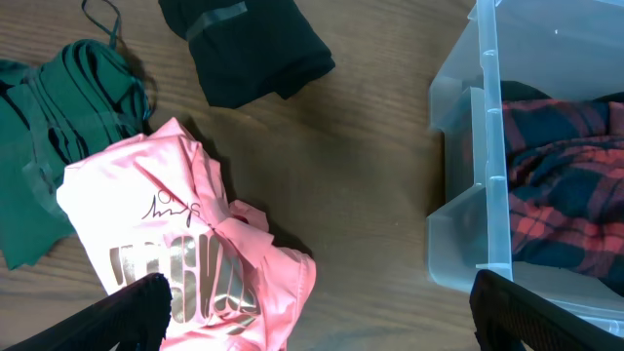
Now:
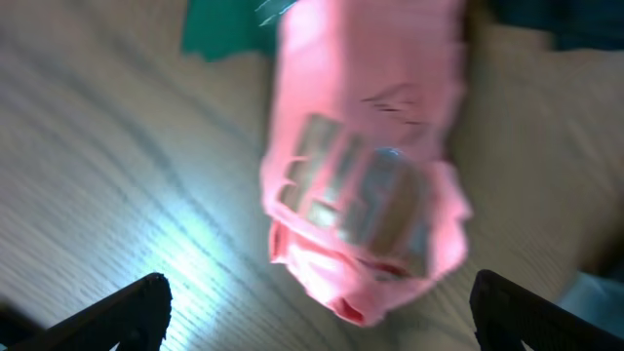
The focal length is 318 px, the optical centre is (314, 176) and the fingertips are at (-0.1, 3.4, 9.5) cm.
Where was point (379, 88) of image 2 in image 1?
[147, 204]
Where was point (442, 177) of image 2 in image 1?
[235, 229]
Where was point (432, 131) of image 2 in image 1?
[205, 205]
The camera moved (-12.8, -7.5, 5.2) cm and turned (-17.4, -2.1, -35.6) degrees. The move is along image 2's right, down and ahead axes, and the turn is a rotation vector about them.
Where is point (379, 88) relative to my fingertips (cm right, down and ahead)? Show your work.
Same point in image 1: (147, 204)
Lens distortion: small
Without the rotation = (147, 204) rotated by (17.4, 2.1, 35.6) degrees = (196, 7)
Disparity in x = 196 - 379 = -183 px
Pixels from centre = 196 - 314 = -118 px
Depth = (focal length * move right - pixels from centre * move ahead) / disparity = (318 * (-12.8) - (-118) * 5.2) / (-183) = (-4070.4 - (-613.6)) / (-183) = -3456.8 / (-183) = 18.9 cm
Right of the camera = (x - centre x) * depth / focal length = (379 - 314) * 18.9 / 318 = 3.9 cm
Down from the camera = (y - centre y) * depth / focal length = (88 - 176) * 18.9 / 318 = -5.2 cm
Offset = (right, down, depth) - fingertips = (3.9, -5.2, 18.9) - (-0.1, 3.4, 9.5) = (4.0, -8.6, 9.4) cm
Would closing now pinch that exact spot? no
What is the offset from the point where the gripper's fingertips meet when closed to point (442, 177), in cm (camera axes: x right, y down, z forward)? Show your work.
Same point in image 1: (235, 229)
Lens distortion: small
Without the rotation = (235, 229) rotated by (17.4, 2.1, 35.6) degrees = (259, 85)
Disparity in x = 259 - 442 = -183 px
Pixels from centre = 259 - 314 = -55 px
Depth = (focal length * move right - pixels from centre * move ahead) / disparity = (318 * (-12.8) - (-55) * 5.2) / (-183) = (-4070.4 - (-286)) / (-183) = -3784.4 / (-183) = 20.7 cm
Right of the camera = (x - centre x) * depth / focal length = (442 - 314) * 20.7 / 318 = 8.3 cm
Down from the camera = (y - centre y) * depth / focal length = (177 - 176) * 20.7 / 318 = 0.1 cm
Offset = (right, down, depth) - fingertips = (8.3, 0.1, 20.7) - (-0.1, 3.4, 9.5) = (8.4, -3.3, 11.2) cm
Would closing now pinch that exact spot? no
